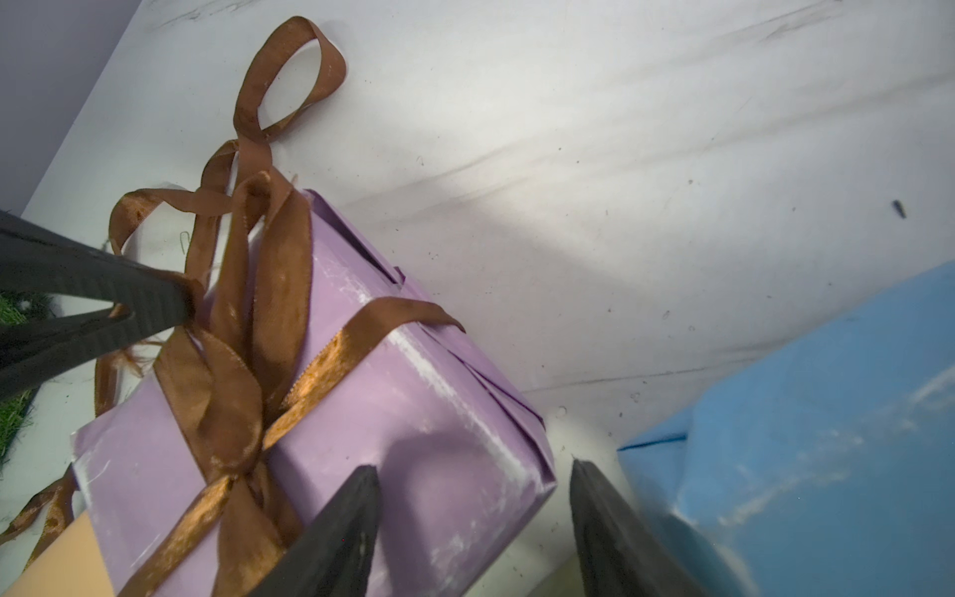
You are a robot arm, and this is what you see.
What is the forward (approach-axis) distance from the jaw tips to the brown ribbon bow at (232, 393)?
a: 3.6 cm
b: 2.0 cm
b
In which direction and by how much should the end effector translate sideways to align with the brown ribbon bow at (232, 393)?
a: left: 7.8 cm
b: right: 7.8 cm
a
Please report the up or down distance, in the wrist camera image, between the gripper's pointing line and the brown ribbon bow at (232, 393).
up: 1.2 cm
